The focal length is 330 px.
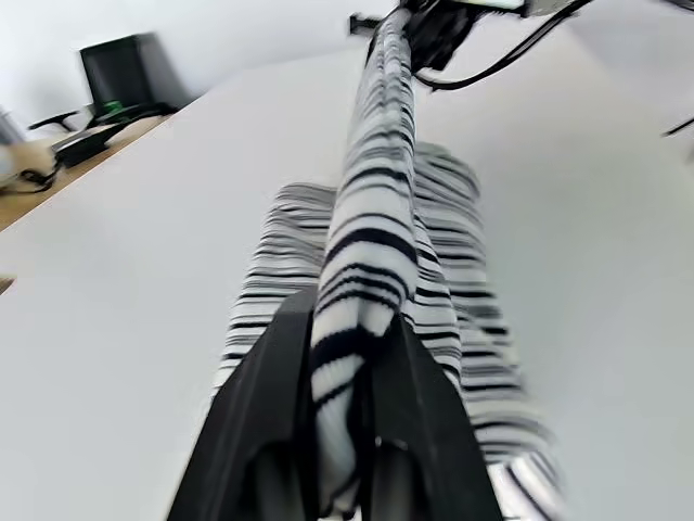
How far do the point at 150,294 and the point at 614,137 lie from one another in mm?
422

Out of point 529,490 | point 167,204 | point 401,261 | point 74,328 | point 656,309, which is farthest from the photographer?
point 167,204

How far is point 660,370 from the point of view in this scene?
0.147m

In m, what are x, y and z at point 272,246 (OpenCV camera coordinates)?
(-0.059, -0.025, 0.252)

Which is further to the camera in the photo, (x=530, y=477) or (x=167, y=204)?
(x=167, y=204)

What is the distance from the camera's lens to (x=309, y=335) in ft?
0.218

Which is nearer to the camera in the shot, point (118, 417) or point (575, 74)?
point (118, 417)

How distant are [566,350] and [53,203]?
58.2cm

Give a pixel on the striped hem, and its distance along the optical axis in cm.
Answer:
[364,261], 6.4 cm

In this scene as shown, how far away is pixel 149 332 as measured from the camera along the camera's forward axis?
226mm

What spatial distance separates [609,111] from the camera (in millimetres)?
338

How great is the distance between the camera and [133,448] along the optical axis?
0.545 feet

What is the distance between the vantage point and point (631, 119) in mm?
317

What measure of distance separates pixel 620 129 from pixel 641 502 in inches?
12.91

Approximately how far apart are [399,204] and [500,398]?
0.369 feet

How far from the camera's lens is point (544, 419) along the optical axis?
0.140 metres

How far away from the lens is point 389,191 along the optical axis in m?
0.073

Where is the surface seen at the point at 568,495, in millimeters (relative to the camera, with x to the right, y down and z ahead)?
(80, 79, 120)
